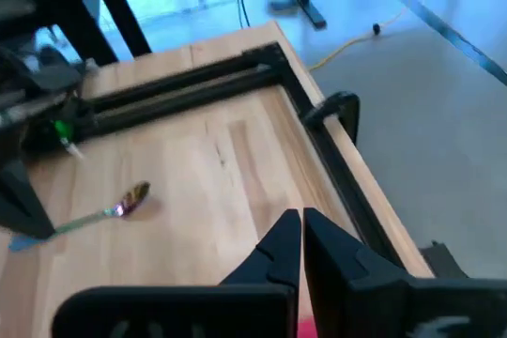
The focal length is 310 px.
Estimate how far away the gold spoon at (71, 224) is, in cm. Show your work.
Actual size ≈ 16.1 cm
Edges: (11, 251), (147, 192)
Apparent size = sqrt((147 - 11)^2 + (251 - 192)^2) = 148 px
Depth = focal length * actual size / apparent size = 310 * 16.1 / 148 = 33.7 cm
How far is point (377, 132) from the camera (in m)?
1.472
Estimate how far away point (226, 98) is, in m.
0.437
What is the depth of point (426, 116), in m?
1.493
